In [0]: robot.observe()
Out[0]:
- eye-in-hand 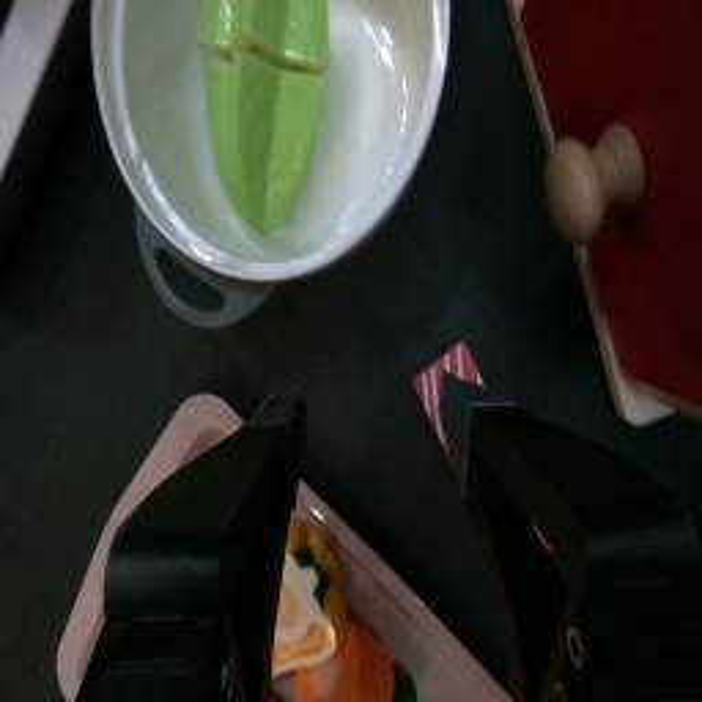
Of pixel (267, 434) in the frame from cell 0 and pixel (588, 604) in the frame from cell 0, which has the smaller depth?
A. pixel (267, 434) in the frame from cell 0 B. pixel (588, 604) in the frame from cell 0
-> B
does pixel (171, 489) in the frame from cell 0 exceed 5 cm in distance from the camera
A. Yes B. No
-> A
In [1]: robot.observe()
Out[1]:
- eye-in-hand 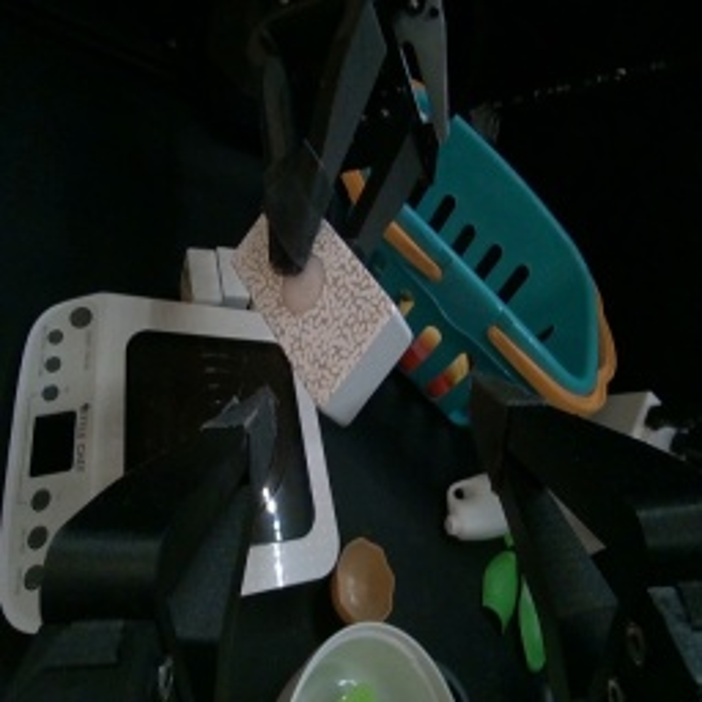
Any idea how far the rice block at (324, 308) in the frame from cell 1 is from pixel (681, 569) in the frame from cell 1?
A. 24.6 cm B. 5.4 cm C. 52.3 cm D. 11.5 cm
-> D
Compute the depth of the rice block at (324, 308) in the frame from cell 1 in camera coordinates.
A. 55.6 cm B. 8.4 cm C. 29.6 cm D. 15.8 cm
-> D
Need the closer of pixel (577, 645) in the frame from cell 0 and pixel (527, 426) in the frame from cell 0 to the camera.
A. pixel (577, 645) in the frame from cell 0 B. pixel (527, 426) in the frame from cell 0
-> A
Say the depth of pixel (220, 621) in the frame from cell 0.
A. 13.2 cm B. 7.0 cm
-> B
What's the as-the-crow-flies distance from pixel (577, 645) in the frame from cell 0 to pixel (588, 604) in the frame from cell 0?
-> 0.7 cm.
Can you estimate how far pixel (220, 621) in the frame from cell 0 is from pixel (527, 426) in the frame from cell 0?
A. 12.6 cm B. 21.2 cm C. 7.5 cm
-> C
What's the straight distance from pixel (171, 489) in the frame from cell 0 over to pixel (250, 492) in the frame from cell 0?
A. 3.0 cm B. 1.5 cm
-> B
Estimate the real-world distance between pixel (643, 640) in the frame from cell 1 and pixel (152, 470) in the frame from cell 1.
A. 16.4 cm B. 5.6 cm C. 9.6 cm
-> C
